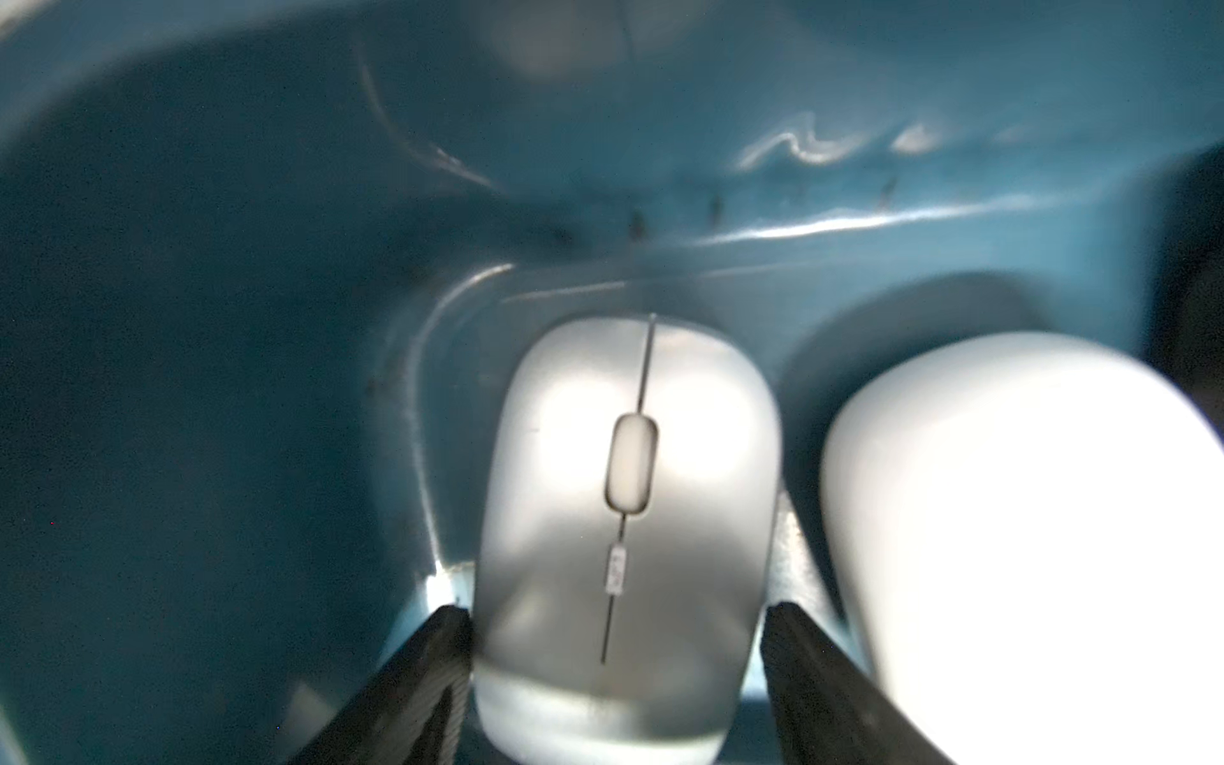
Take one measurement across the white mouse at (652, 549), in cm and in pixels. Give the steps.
Physical size ~ 5.4 cm
Edges: (483, 527), (767, 564)
Apparent size = sqrt((767 - 483)**2 + (564 - 527)**2) = 286 px
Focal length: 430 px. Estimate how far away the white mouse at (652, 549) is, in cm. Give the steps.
Depth = focal length * physical size / apparent size = 430 * 5.4 / 286 = 8.1 cm
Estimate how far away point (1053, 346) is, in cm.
7.1
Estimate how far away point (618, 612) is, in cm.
7.8
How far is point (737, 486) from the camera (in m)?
0.078
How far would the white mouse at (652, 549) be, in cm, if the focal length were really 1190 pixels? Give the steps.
Depth = focal length * physical size / apparent size = 1190 * 5.4 / 286 = 22.5 cm
